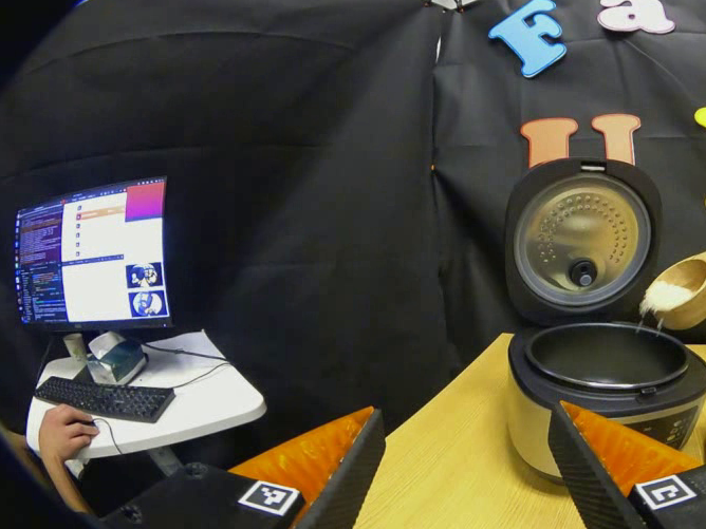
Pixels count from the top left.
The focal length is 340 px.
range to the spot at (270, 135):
787mm.
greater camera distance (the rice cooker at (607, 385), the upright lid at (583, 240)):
The upright lid.
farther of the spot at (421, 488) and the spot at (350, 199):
The spot at (350, 199).
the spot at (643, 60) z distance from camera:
429mm.
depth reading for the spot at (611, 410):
177mm.
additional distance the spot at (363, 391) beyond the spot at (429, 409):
471mm.
